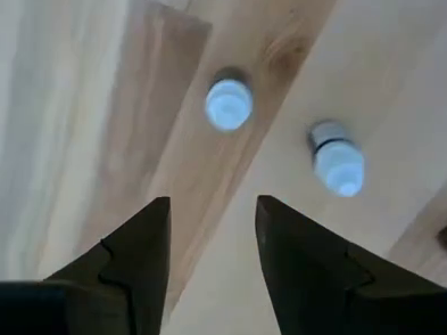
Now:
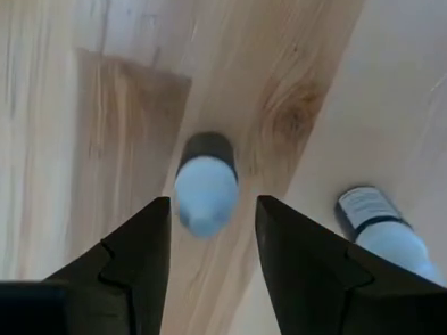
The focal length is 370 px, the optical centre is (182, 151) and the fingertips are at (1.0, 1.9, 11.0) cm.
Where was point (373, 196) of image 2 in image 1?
[336, 128]
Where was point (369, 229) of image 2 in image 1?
[327, 146]
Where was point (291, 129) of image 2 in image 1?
[282, 71]
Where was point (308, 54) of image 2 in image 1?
[301, 15]
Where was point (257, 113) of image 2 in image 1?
[258, 55]
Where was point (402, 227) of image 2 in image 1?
[349, 146]
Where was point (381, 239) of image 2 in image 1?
[333, 152]
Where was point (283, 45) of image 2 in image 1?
[284, 6]
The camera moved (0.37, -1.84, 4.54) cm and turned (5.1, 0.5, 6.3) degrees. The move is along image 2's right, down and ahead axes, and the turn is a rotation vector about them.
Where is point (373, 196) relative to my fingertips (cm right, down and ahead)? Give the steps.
Match in image 1: (336, 128)
Lens distortion: small
With the camera's turn undone = (336, 128) rotated by (-5.1, -0.5, -6.3) degrees = (330, 144)
Parallax in y = 144 - 196 = -52 px
Pixels from centre = 144 - 151 = -7 px
Depth = (focal length × move down - pixels from centre × move ahead) / parallax = (370 × (-1.84) - (-7) × 4.54) / (-52) = (-680.8 - (-31.78)) / (-52) = -649.02 / (-52) = 12.5 cm
Right of the camera = (x - centre x) × depth / focal length = (373 - 182) × 12.5 / 370 = 6.5 cm
Down from the camera = (y - centre y) × depth / focal length = (196 - 151) × 12.5 / 370 = 1.5 cm
Offset = (right, down, depth) - fingertips = (6.5, 1.5, 12.5) - (1.0, 1.9, 11.0) = (5.5, -0.4, 1.5) cm
Between the fingers? no
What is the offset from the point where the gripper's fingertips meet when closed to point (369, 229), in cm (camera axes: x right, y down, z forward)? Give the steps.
Match in image 1: (327, 146)
Lens distortion: small
With the camera's turn undone = (327, 146) rotated by (-5.1, -0.5, -6.3) degrees = (324, 163)
Parallax in y = 163 - 229 = -66 px
Pixels from centre = 163 - 151 = 12 px
Depth = (focal length × move down - pixels from centre × move ahead) / parallax = (370 × (-1.84) - 12 × 4.54) / (-66) = (-680.8 - 54.48) / (-66) = -735.28 / (-66) = 11.1 cm
Right of the camera = (x - centre x) × depth / focal length = (369 - 182) × 11.1 / 370 = 5.6 cm
Down from the camera = (y - centre y) × depth / focal length = (229 - 151) × 11.1 / 370 = 2.3 cm
Offset = (right, down, depth) - fingertips = (5.6, 2.3, 11.1) - (1.0, 1.9, 11.0) = (4.6, 0.4, 0.1) cm
Between the fingers? maybe
